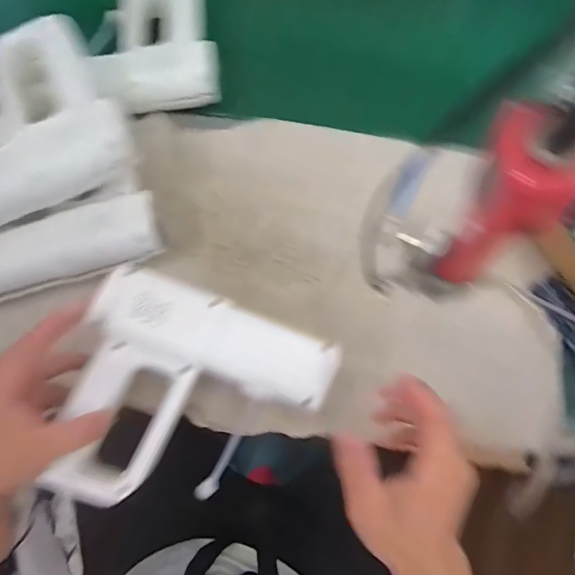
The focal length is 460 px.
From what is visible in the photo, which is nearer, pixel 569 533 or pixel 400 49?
pixel 569 533

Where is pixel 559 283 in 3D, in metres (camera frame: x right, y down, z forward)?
(0.298, -0.005, 0.509)

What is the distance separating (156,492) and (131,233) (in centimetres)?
40.1

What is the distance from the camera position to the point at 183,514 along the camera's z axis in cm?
64.7

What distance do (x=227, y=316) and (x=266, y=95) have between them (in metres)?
0.534

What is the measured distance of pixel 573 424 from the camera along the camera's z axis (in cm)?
48.0

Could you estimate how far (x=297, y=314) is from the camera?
19.55 inches

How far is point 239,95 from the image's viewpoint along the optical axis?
78.0 cm

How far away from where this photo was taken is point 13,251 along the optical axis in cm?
47.7

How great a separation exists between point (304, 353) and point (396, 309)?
0.156 meters

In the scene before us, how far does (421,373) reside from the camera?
0.496 meters

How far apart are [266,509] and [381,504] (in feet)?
1.317

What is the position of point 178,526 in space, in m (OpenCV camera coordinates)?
(-0.151, 0.332, 0.643)

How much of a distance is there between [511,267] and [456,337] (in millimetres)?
90

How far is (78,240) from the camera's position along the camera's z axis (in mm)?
491

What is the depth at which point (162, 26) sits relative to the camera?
0.577 m

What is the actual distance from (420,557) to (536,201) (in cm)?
25.7

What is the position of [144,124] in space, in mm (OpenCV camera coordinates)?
(-173, -197, 559)

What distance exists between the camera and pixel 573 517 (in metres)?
0.548

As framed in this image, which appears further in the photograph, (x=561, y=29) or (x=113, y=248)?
(x=561, y=29)

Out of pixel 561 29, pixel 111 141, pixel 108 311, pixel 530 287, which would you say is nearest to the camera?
pixel 108 311

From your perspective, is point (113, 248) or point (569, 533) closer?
point (113, 248)

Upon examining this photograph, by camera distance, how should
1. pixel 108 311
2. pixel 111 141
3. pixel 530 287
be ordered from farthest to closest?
pixel 530 287 > pixel 111 141 > pixel 108 311
